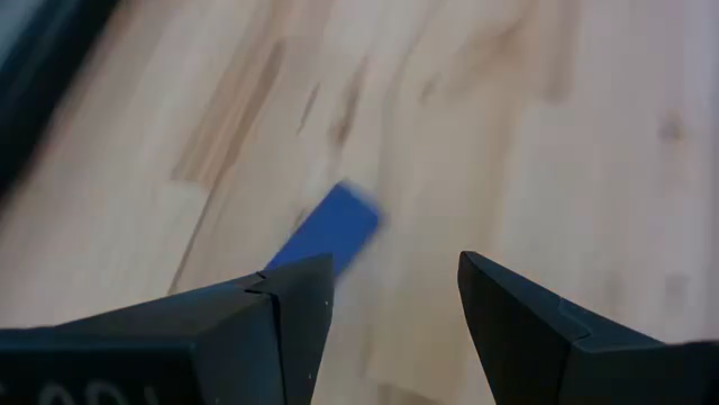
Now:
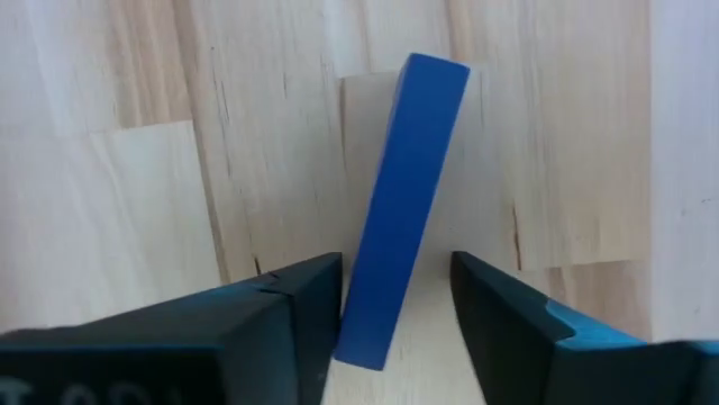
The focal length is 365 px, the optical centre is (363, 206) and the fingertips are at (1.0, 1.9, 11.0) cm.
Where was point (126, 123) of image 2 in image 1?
[175, 175]
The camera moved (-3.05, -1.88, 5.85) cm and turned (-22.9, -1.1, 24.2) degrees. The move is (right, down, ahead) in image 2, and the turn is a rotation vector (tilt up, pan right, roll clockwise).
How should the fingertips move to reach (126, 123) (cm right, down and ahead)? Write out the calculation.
In image 1: (175, 175)
Lens distortion: small
Corrected for the turn = (175, 175) rotated by (22.9, 1.1, -24.2) degrees = (143, 110)
Disparity in x = 143 - 126 = 17 px
Pixels from centre = 143 - 363 = -220 px
Depth = (focal length * move right - pixels from centre * move ahead) / disparity = (365 * (-3.05) - (-220) * 5.85) / 17 = (-1113.25 - (-1287)) / 17 = 173.75 / 17 = 10.2 cm
Right of the camera = (x - centre x) * depth / focal length = (126 - 363) * 10.2 / 365 = -6.6 cm
Down from the camera = (y - centre y) * depth / focal length = (123 - 206) * 10.2 / 365 = -2.3 cm
Offset = (right, down, depth) - fingertips = (-6.6, -2.3, 10.2) - (1.0, 1.9, 11.0) = (-7.6, -4.2, -0.8) cm
Would the fingertips close on that exact spot? no
